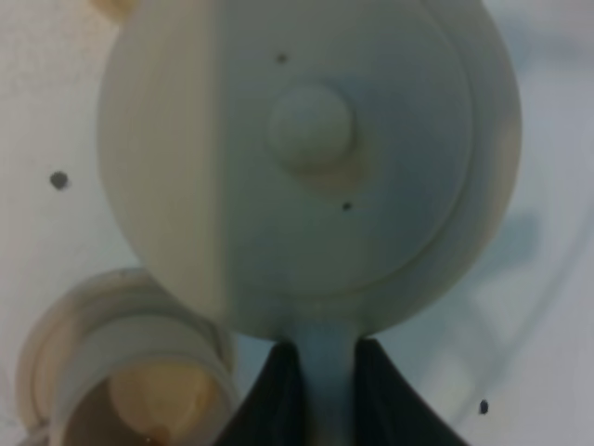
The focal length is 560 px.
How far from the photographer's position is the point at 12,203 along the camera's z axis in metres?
0.186

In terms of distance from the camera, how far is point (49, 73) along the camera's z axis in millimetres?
185

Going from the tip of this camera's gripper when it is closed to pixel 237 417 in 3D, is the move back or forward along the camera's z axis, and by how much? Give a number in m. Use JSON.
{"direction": "back", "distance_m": 0.033}

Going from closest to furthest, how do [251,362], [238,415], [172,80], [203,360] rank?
[238,415]
[172,80]
[203,360]
[251,362]

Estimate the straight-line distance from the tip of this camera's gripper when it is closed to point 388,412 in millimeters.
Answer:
35

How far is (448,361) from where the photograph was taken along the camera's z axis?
0.267 meters

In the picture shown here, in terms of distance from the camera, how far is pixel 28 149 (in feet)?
0.609

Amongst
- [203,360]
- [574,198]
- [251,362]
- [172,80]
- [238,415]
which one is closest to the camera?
[238,415]

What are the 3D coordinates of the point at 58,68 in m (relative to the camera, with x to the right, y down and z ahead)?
(-0.078, -0.051, 0.186)

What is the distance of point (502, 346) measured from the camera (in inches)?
10.99

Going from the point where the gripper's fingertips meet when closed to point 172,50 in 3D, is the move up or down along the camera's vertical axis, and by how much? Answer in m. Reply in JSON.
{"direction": "up", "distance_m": 0.075}

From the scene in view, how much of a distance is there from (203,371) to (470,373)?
0.479 feet

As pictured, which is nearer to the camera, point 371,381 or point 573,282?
point 371,381

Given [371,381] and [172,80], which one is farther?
[172,80]

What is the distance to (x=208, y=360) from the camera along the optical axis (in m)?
0.188

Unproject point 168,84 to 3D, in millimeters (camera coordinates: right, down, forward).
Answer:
(-34, -37, 149)

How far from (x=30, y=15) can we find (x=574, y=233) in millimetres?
257

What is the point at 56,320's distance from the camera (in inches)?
7.61

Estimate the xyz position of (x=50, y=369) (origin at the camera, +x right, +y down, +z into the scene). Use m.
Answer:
(-0.084, 0.049, 0.193)

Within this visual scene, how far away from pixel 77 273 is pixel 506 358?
20.4 centimetres

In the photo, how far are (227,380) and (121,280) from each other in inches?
2.04

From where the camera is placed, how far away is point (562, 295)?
0.291m

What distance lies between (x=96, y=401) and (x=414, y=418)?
13.5cm

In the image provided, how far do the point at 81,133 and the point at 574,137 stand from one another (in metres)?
0.225

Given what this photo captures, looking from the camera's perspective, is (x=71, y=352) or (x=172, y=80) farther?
(x=71, y=352)

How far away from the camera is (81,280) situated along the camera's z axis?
19.7cm

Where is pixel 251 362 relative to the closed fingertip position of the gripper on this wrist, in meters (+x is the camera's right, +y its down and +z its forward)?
(-0.022, 0.026, 0.106)
